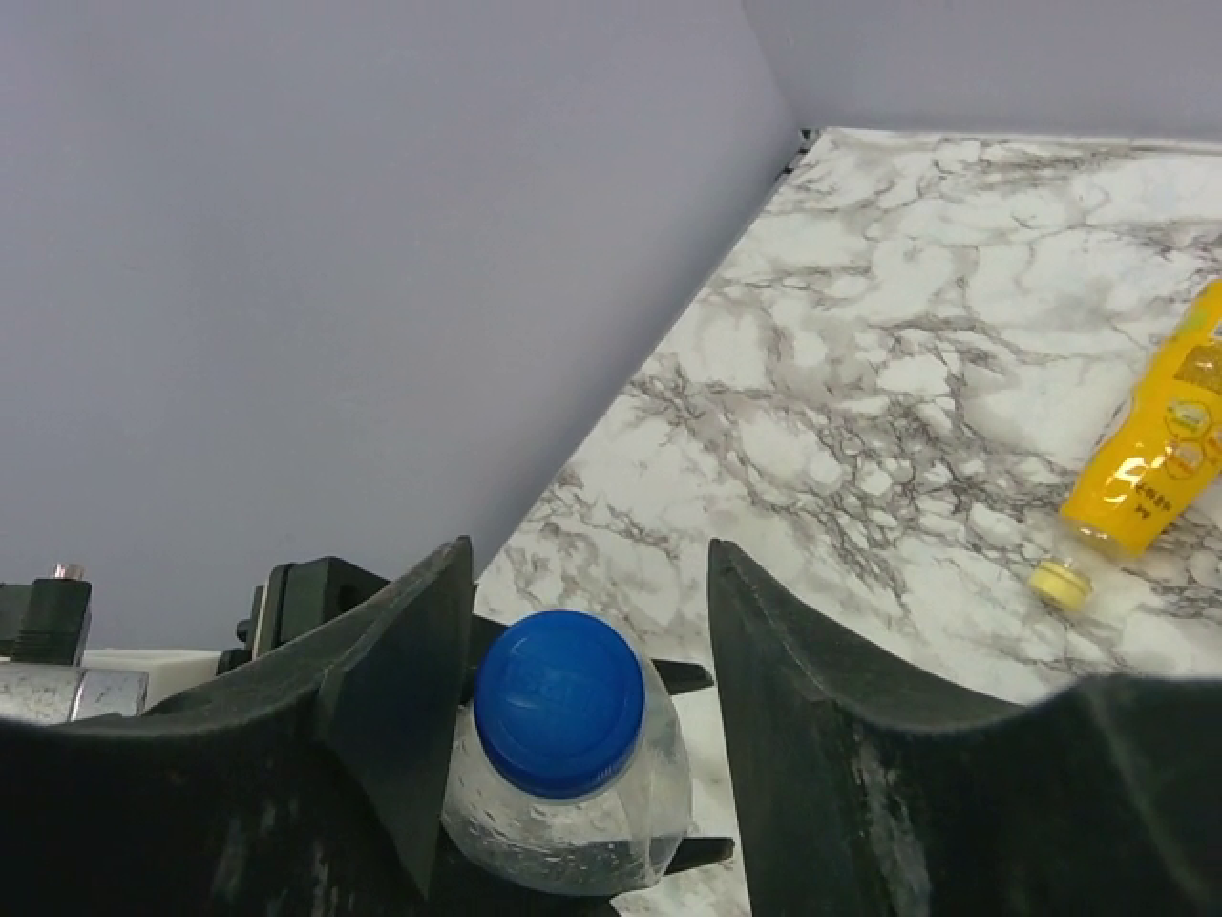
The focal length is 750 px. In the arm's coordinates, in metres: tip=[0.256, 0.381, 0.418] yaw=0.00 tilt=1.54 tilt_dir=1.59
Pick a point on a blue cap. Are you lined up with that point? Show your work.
Blue cap: at (558, 682)
Spot straight below the gripper: (972, 871)
Error right in the picture ≈ 0.000 m
Error up in the picture ≈ -0.028 m (measured in the arm's xy plane; from this camera angle, the point appears above the landing spot)
Picture right, in the arm's axes = (cos(yaw), sin(yaw)) = (cos(0.00), sin(0.00)) = (1.000, 0.000)
Picture up, in the arm's axes = (-sin(yaw), cos(yaw)) = (0.000, 1.000)
Move = error right · picture right + error up · picture up = 0.000 · (1.000, 0.000) + (-0.028) · (0.000, 1.000) = (0.000, -0.028) m
Target = tip + move = (0.256, 0.381) + (0.000, -0.028) = (0.256, 0.353) m
Length of the move = √(0.000² + (-0.028)²) = 0.028 m
Lined up (within 0.02 m)? 0.028 ≥ 0.02, so no
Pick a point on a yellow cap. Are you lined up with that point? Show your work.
Yellow cap: at (1062, 587)
Spot straight below the gripper: (972, 871)
Error right in the picture ≈ 0.096 m
Error up in the picture ≈ 0.135 m
Picture right, in the arm's axes = (cos(yaw), sin(yaw)) = (cos(0.00), sin(0.00)) = (1.000, 0.000)
Picture up, in the arm's axes = (-sin(yaw), cos(yaw)) = (0.000, 1.000)
Move = error right · picture right + error up · picture up = 0.096 · (1.000, 0.000) + 0.135 · (0.000, 1.000) = (0.096, 0.135) m
Target = tip + move = (0.256, 0.381) + (0.096, 0.135) = (0.352, 0.516) m
Length of the move = √(0.096² + 0.135²) = 0.166 m
Lined up (within 0.02 m)? 0.166 ≥ 0.02, so no
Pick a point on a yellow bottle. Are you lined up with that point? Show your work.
Yellow bottle: at (1142, 476)
Spot straight below the gripper: (972, 871)
Error right in the picture ≈ 0.155 m
Error up in the picture ≈ 0.177 m
Picture right, in the arm's axes = (cos(yaw), sin(yaw)) = (cos(0.00), sin(0.00)) = (1.000, 0.000)
Picture up, in the arm's axes = (-sin(yaw), cos(yaw)) = (0.000, 1.000)
Move = error right · picture right + error up · picture up = 0.155 · (1.000, 0.000) + 0.177 · (0.000, 1.000) = (0.155, 0.177) m
Target = tip + move = (0.256, 0.381) + (0.155, 0.177) = (0.411, 0.558) m
Length of the move = √(0.155² + 0.177²) = 0.235 m
Lined up (within 0.02 m)? 0.235 ≥ 0.02, so no
